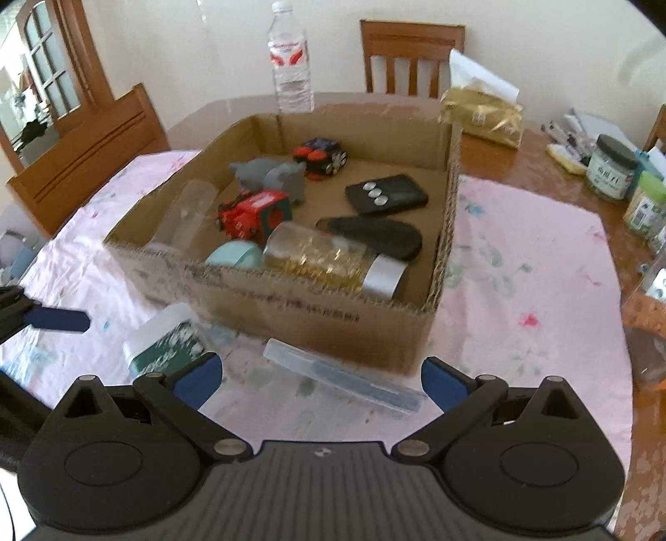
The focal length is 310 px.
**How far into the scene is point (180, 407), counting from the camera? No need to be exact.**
3 in.

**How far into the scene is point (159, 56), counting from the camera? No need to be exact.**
45 in.

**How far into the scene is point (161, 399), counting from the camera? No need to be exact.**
3 in.

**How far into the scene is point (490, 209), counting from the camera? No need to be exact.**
11 in.

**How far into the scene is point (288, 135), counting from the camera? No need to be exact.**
14 in.

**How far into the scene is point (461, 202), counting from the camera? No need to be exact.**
11 in.

